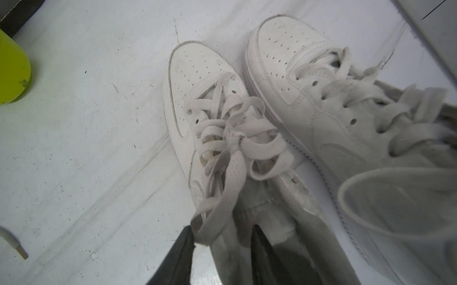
Euclidean distance to the white shoe at x=193, y=81 from fingertips	12.2 cm
